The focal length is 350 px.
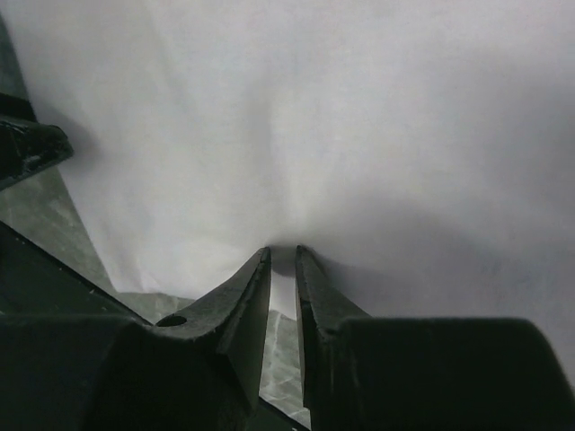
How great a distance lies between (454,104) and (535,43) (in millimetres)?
26

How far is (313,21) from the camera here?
0.389 ft

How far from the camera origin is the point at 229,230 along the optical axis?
0.171 metres

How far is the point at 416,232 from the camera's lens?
13.7 cm

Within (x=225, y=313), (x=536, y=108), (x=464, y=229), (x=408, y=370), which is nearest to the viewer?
(x=408, y=370)

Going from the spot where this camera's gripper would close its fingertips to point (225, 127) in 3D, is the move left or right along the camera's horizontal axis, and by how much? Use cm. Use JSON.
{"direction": "left", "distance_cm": 2.3}

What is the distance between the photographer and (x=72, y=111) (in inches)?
6.90

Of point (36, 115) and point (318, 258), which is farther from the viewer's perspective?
point (36, 115)

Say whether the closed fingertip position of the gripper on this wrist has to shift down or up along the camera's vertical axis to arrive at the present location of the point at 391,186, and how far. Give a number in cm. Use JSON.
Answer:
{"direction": "up", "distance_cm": 2.9}

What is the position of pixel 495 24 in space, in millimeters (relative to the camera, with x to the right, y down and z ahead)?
(59, -55, 102)

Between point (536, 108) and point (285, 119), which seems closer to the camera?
point (536, 108)

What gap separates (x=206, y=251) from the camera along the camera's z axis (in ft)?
0.595

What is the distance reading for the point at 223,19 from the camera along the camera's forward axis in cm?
13.0

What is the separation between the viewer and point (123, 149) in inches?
6.87

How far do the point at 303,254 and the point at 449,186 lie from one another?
0.192 ft

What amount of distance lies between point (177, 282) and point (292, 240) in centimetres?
8.0

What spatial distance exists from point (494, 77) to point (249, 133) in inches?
3.51

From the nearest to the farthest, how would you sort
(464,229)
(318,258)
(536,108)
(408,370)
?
(408,370) → (536,108) → (464,229) → (318,258)

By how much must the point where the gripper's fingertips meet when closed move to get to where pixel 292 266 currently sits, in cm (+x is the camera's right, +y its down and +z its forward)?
(0.4, 0.6, 1.7)

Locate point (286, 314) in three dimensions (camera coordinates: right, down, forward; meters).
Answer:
(-0.004, 0.052, 0.183)

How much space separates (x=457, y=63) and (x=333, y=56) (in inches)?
1.58

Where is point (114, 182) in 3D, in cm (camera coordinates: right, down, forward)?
(-9.5, -1.6, 18.6)

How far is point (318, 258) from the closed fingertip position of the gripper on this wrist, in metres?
0.018

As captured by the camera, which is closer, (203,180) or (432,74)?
(432,74)

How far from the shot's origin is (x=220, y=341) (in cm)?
6.1

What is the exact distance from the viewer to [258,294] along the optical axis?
10.4 centimetres

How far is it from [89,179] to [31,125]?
5.5 centimetres
